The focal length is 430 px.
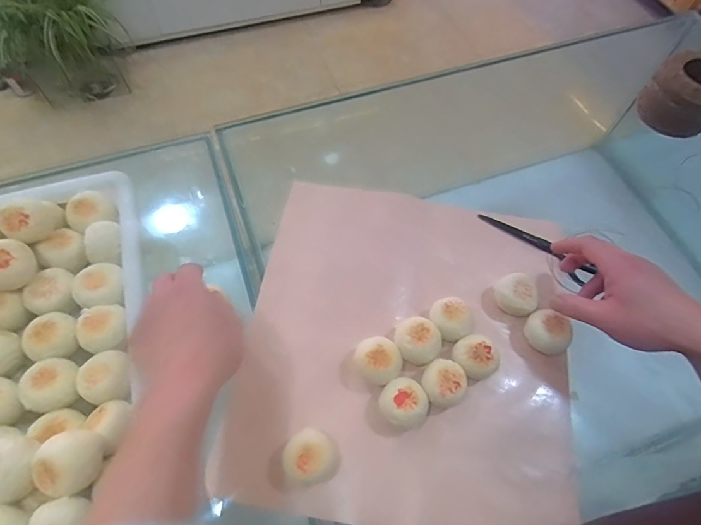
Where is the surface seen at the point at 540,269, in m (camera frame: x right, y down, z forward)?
(0.236, 0.008, 0.535)

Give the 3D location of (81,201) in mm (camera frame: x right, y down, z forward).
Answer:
(-293, -66, 467)

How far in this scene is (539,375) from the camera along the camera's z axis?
18.62 inches

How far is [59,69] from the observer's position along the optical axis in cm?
179.9

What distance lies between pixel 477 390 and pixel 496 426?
0.130 ft

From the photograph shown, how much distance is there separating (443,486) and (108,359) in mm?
338

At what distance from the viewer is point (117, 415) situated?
0.365m

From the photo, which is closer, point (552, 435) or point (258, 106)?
point (552, 435)

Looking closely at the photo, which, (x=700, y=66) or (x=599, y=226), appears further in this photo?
(x=599, y=226)

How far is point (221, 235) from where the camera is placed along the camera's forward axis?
0.546 meters

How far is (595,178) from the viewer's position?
1.002 m

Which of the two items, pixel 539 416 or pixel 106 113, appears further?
pixel 106 113

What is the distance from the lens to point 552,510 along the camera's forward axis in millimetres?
405

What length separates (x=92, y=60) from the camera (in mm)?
1831

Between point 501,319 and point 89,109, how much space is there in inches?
86.06

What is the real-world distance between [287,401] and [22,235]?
1.032ft

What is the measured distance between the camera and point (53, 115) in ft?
6.267

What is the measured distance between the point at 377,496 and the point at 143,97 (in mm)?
2249

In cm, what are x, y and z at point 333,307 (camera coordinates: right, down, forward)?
(-2.0, 5.3, 50.3)

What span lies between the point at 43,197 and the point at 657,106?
80.6 cm

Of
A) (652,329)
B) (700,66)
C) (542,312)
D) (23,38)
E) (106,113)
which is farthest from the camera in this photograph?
(106,113)

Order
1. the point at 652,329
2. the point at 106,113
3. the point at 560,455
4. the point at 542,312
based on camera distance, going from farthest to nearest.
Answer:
the point at 106,113, the point at 542,312, the point at 560,455, the point at 652,329

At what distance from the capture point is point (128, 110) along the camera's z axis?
2090 mm
